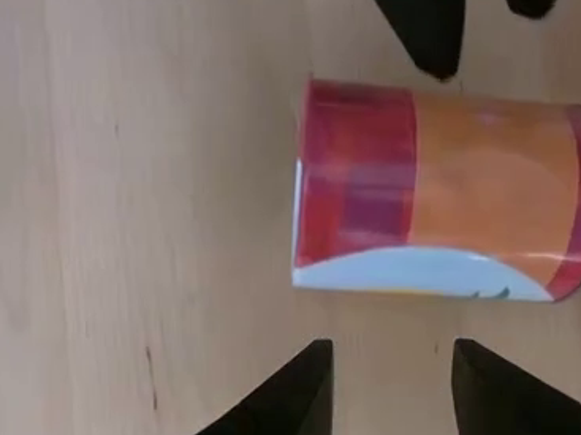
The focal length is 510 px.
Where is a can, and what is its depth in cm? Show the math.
Position in the image: (450, 187)
Edges: (448, 294), (462, 96)
Span in the image = sqrt((462 - 448)^2 + (294 - 96)^2) = 198 px
Real span: about 5.6 cm
Depth = focal length * real span / span in the image = 510 * 5.6 / 198 = 14.4 cm
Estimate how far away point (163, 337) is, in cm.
18.1
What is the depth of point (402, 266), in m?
0.142
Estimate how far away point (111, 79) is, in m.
0.185
